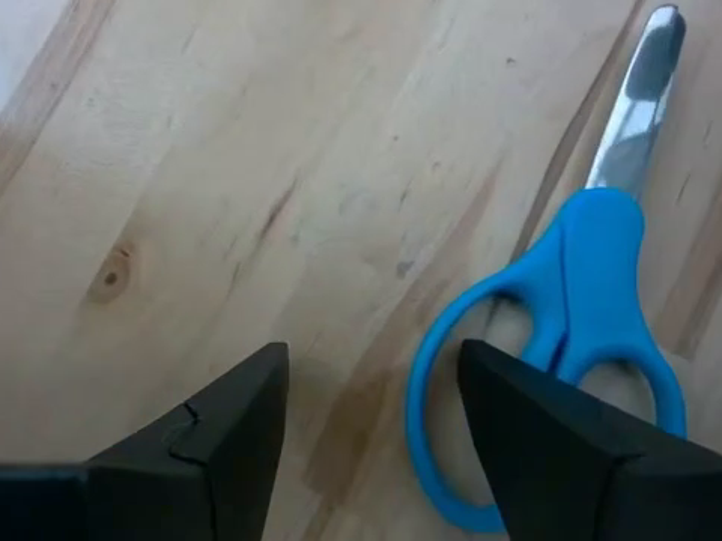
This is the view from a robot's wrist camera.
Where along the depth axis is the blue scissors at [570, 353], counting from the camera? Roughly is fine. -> It's roughly 106 millimeters from the lens.
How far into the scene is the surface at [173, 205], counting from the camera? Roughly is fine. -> Depth: 114 millimeters.
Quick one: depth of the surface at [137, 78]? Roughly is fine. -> The depth is 117 millimeters.
